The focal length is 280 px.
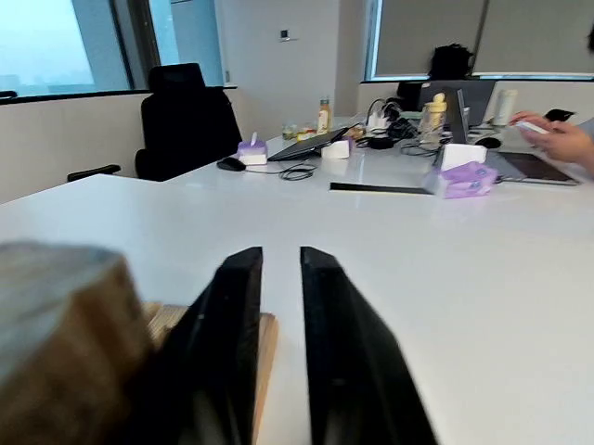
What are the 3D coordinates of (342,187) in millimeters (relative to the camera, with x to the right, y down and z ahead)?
(138, -132, 728)

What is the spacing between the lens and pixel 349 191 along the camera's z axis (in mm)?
705

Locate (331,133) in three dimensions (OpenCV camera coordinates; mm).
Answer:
(159, -394, 1057)

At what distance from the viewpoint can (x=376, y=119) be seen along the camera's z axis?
52.99 inches

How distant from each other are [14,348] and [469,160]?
2.551ft

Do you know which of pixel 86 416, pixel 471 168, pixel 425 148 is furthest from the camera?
pixel 425 148

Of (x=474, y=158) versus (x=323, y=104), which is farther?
(x=323, y=104)

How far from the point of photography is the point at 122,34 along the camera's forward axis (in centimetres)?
163.6

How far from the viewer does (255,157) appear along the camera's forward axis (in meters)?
0.925

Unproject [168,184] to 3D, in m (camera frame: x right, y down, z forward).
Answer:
(-0.340, -0.153, 0.792)

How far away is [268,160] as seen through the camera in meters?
0.966

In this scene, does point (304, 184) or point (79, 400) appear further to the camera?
point (304, 184)

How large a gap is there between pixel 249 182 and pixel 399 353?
765 mm

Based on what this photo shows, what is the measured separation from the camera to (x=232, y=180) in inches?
31.99

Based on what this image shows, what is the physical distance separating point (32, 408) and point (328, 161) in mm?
973

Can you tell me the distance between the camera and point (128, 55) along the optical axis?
168.1 centimetres

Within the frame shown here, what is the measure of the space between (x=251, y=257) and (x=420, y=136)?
50.24 inches

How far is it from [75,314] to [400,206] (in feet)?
2.076

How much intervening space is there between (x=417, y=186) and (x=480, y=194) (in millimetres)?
137

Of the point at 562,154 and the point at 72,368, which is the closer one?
the point at 72,368

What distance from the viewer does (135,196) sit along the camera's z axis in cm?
71.3

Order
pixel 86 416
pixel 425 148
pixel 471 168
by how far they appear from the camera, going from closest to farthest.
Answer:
pixel 86 416
pixel 471 168
pixel 425 148

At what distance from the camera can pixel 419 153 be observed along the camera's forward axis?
101.9cm
